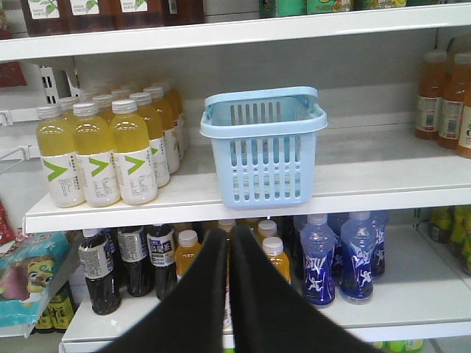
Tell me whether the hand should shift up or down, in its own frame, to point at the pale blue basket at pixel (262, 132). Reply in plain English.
In gripper coordinates, pointing straight at the pale blue basket at pixel (262, 132) requires the gripper to move down.
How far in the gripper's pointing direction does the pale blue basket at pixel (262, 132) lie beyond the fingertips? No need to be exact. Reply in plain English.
Counting only the direction the gripper points, the pale blue basket at pixel (262, 132) is ahead of the jaw tips by 16in.
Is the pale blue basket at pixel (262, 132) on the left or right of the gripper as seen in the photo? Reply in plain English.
To grasp the pale blue basket at pixel (262, 132), the jaws have to slide right.
